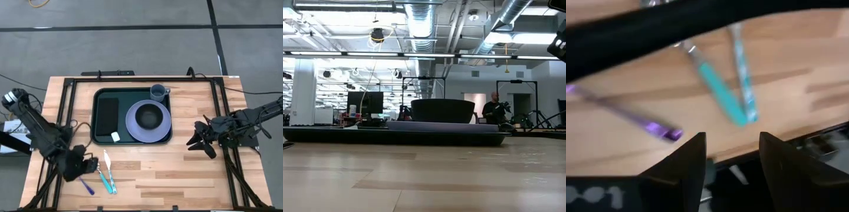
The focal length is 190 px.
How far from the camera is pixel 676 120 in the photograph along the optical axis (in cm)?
23.9

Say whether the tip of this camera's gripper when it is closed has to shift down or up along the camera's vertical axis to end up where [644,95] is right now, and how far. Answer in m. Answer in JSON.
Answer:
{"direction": "up", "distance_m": 0.031}

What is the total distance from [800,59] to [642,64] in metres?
0.210

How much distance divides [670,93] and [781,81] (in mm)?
160

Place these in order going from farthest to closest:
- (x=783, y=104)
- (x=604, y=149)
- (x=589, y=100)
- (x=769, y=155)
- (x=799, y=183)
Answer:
(x=783, y=104) → (x=604, y=149) → (x=589, y=100) → (x=769, y=155) → (x=799, y=183)

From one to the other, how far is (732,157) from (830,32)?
0.782ft

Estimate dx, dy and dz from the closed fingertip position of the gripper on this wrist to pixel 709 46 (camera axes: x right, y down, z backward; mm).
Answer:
(-14, -84, -96)

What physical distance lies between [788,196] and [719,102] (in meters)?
0.181

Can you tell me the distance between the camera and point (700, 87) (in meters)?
0.226

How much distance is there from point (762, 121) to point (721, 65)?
128mm

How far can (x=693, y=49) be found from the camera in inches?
7.89

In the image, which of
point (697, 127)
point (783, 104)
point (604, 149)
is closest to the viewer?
point (604, 149)

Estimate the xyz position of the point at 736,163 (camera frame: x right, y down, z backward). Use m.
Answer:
(0.051, 0.101, -0.328)

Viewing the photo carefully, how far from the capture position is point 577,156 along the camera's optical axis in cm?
21.5

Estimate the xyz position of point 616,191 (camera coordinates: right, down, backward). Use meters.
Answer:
(-0.017, 0.016, -0.036)

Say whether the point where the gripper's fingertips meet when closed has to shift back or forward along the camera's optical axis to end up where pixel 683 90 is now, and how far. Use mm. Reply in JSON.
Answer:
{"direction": "forward", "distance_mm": 111}

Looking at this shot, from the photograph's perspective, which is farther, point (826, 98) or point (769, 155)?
point (826, 98)

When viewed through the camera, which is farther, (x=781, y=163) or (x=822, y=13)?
(x=822, y=13)

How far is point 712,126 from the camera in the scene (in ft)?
0.869

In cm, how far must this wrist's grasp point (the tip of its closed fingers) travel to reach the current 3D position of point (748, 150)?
23.1

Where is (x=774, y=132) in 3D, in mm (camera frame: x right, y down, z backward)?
(117, 47, -326)

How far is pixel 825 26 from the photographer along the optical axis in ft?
0.815

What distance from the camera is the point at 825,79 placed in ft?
1.000

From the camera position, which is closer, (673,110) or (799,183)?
(799,183)

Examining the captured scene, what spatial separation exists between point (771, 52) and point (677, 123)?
0.150m

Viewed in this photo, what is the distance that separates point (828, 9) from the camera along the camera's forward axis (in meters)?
0.236

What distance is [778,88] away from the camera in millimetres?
275
